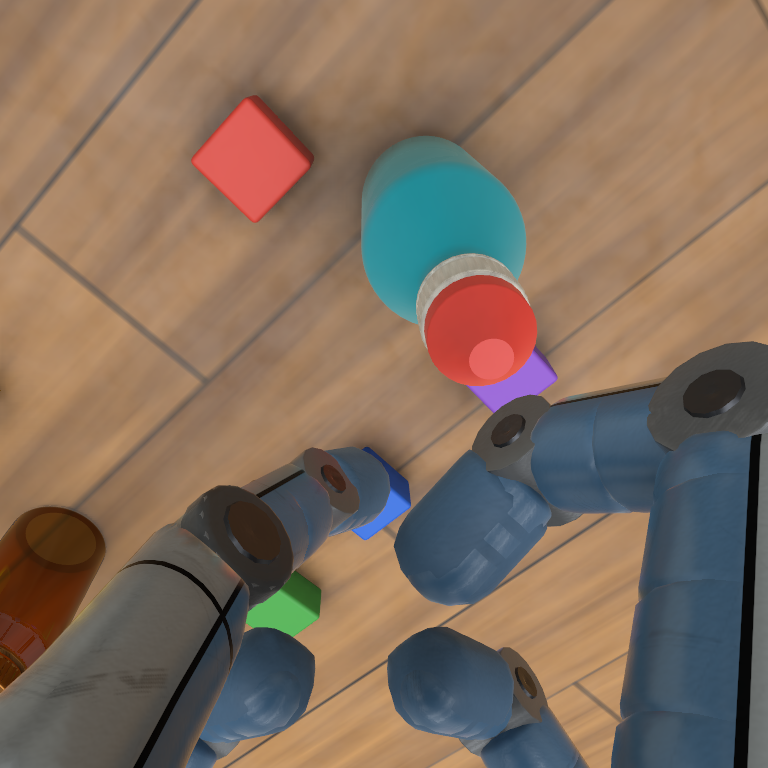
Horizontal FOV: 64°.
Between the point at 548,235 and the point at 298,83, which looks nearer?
the point at 298,83

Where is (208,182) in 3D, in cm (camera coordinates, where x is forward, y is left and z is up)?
(34.8, 9.9, 11.3)

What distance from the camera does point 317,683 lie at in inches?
21.44

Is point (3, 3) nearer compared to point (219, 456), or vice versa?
point (3, 3)

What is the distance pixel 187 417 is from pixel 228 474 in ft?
0.17

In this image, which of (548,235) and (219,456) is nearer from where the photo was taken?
(548,235)

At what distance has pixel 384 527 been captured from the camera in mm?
466

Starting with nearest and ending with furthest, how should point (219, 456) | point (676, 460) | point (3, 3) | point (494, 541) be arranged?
1. point (676, 460)
2. point (494, 541)
3. point (3, 3)
4. point (219, 456)

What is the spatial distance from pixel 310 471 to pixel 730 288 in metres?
0.37

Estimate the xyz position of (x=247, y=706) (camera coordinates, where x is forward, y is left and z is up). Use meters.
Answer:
(0.093, 0.020, -0.048)

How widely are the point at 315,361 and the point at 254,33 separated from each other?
0.610ft

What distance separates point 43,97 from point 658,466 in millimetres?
369

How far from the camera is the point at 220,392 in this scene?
40.9cm

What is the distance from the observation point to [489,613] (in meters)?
0.51

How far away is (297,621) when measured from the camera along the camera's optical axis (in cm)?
46.7

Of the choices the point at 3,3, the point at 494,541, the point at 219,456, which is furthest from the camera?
the point at 219,456

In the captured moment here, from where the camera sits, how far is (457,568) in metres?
0.08

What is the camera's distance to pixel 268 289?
37.7 cm

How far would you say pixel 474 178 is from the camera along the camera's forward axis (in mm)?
239

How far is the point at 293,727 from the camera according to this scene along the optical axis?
57.2 centimetres

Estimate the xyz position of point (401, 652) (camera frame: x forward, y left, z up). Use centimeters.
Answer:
(10.0, -0.3, -4.3)

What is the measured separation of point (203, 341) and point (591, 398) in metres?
0.34
